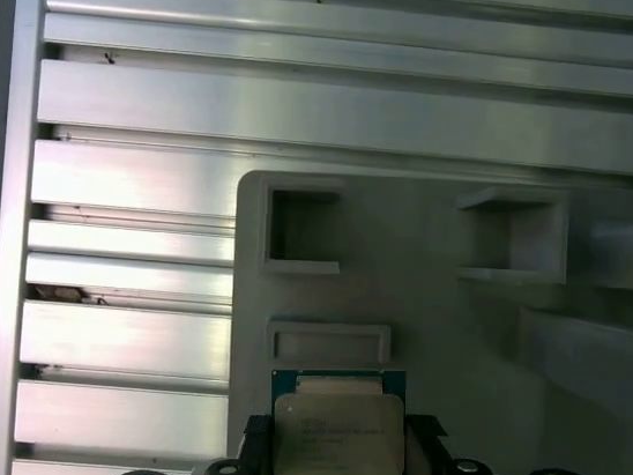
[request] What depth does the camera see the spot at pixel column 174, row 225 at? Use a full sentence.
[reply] The spot at pixel column 174, row 225 appears at a camera distance of 8.9 in.
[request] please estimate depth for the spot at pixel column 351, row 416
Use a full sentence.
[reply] The spot at pixel column 351, row 416 sits 5.8 in from the camera.
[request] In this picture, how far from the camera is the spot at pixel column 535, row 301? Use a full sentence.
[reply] The camera is separated from the spot at pixel column 535, row 301 by 8.8 in.
